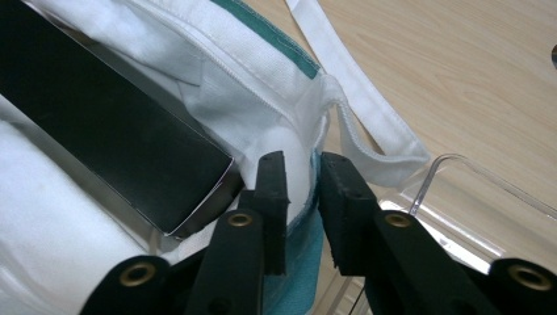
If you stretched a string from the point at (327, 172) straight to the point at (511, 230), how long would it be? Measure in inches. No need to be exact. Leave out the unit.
7
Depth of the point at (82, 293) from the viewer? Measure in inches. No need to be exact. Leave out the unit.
6
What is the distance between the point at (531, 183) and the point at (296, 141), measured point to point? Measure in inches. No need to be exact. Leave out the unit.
7
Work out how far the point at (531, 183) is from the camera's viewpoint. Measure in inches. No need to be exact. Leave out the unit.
8
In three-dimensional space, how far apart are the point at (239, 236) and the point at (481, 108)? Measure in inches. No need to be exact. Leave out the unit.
10
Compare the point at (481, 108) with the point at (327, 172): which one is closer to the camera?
point at (327, 172)
